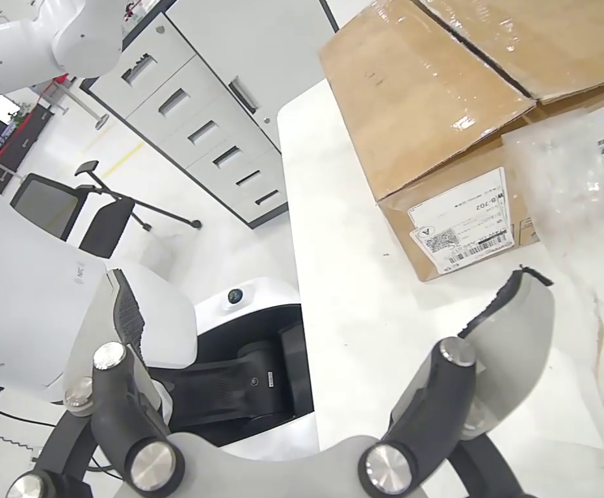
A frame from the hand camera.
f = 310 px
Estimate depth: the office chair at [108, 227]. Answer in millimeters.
1294 millimeters
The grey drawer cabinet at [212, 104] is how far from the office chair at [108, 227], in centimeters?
74.1 centimeters
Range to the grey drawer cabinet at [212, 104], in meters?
0.957 meters
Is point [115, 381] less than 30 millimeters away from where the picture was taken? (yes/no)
no
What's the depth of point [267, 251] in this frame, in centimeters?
137.5 centimeters
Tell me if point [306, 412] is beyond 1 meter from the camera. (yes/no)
no
